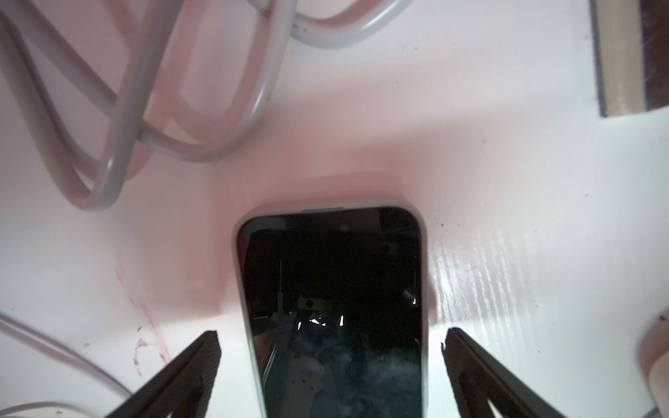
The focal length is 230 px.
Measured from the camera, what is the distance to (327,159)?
0.092 m

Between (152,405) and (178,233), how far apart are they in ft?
0.193

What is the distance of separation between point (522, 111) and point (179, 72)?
0.127m

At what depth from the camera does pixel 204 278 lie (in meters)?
0.105

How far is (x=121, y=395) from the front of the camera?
0.121m

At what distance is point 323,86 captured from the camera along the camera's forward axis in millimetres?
86

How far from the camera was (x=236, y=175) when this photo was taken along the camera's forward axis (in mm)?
95

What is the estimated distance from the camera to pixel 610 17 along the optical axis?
73 millimetres

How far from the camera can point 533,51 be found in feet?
0.263

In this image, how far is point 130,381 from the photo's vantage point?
11.9 cm

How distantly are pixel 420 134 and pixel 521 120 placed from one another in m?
0.036

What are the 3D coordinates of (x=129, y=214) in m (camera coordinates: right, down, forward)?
(-0.087, 0.003, 0.101)

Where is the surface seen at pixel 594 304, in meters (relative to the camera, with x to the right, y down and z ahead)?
(0.110, 0.038, 0.098)

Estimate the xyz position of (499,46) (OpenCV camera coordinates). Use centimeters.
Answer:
(5.7, -5.2, 8.1)

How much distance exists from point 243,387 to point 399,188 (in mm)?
117

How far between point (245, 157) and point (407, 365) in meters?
0.103

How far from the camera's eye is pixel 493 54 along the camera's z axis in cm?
8.1

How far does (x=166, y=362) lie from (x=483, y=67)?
182 millimetres
